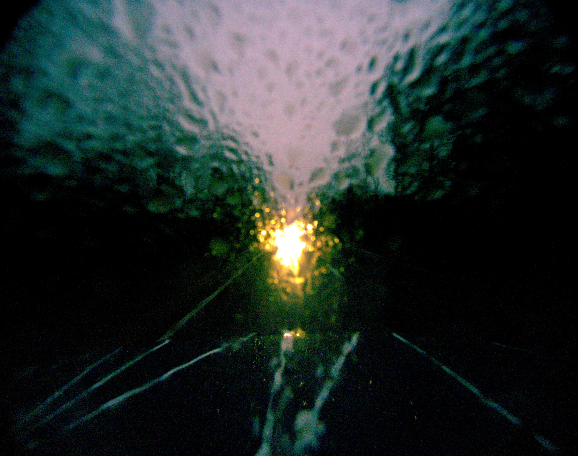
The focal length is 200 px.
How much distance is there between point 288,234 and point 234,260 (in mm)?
19300

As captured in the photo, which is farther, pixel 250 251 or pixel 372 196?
pixel 372 196

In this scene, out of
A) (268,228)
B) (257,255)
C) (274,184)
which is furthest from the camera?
(268,228)

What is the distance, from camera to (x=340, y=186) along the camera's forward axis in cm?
5194

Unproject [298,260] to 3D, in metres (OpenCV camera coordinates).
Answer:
(0.39, 1.50, 10.09)

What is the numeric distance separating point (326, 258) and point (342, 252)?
3.10 meters

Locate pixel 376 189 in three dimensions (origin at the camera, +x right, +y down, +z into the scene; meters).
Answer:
(17.12, -8.07, 40.32)

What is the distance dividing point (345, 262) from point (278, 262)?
10.4ft

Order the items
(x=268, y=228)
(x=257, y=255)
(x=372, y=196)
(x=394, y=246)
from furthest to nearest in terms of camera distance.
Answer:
(x=268, y=228) > (x=372, y=196) > (x=394, y=246) > (x=257, y=255)

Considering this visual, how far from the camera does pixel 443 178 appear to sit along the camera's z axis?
17.2 meters

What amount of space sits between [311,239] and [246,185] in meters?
20.8

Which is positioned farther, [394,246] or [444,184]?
[394,246]

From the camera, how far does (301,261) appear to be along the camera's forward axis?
9.80 meters

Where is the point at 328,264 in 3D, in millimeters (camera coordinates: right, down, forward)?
(1690, 1504, 8967)

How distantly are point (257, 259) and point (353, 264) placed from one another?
5110mm

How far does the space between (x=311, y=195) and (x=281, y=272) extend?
7246cm

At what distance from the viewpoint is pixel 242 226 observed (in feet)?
123

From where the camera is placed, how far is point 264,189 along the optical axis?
49.7m

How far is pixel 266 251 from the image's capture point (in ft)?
48.3

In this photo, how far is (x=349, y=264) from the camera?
8.92m

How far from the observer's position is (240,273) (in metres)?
7.54

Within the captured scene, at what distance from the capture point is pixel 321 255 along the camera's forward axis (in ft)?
38.0

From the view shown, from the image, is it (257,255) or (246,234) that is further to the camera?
(246,234)
